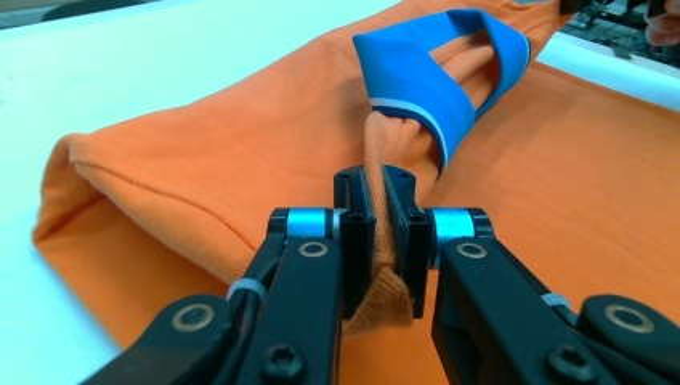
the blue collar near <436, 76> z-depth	19.0 centimeters.
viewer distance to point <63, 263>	14.8 centimeters.
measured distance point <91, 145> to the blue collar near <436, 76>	16.6 centimeters.
